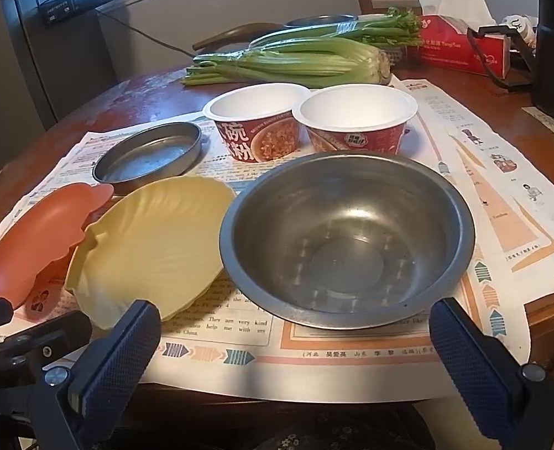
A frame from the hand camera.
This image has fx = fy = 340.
Operator: Give a pixel on a big metal bowl, and its distance along the optical axis in millimetres.
Robot: (346, 240), 233 millimetres
Operator: What's nearer the camera in this picture, the surface at (142, 265) or the surface at (438, 207)?
Robot: surface at (438, 207)
